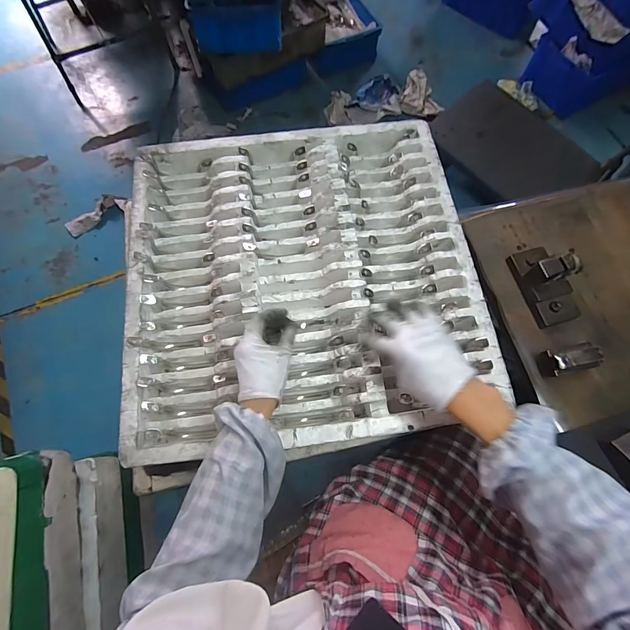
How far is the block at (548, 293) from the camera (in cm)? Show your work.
Edge pixels: (542, 247), (542, 329)
Real size ≈ 13.4 cm
Apparent size = 329 − 247 = 82 px
Focal length ≈ 350 px
Distance = focal length × real size / apparent size = 350 × 13.4 / 82 = 57.2 cm
